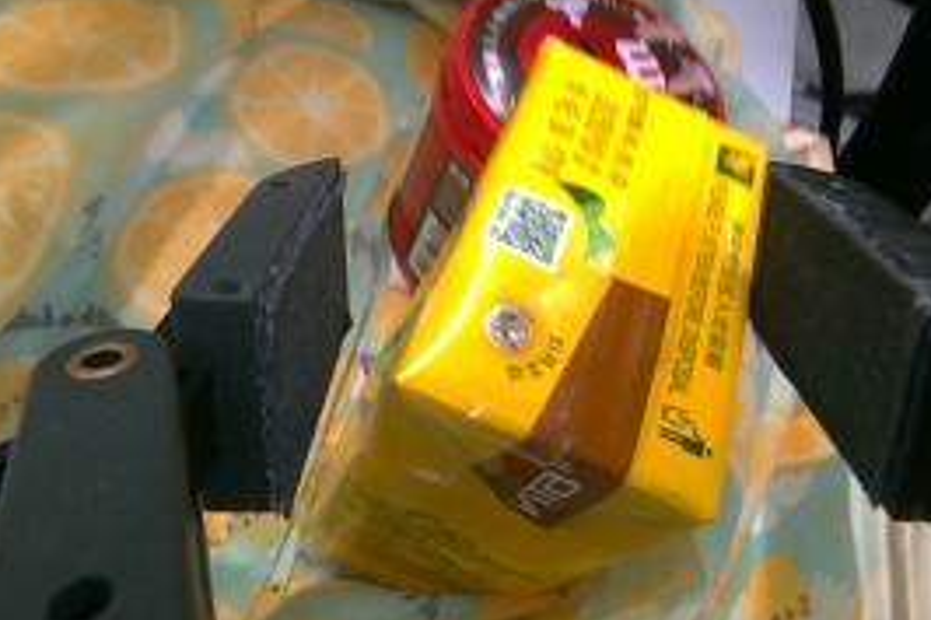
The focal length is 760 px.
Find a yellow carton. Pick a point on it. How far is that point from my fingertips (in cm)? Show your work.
Where the fingertips would meet: at (544, 250), depth ≈ 11.2 cm
Yellow carton: at (523, 457), depth ≈ 8.7 cm
Forward = object depth - fingertip depth = 8.7 - 11.2 = -2.5 cm
Right of the fingertips ≈ -0.5 cm
Down from the fingertips ≈ 2.2 cm
Total distance = √(forward² + right² + down²) = √((-2.5)² + (-0.5)² + 2.2²) = 3.4 cm
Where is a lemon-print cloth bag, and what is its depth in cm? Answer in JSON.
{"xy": [180, 36], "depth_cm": 18.4}
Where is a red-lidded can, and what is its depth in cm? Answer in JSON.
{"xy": [540, 5], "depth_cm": 17.4}
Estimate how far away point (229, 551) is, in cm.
16.1
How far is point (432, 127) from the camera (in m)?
0.172
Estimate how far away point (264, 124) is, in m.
0.223
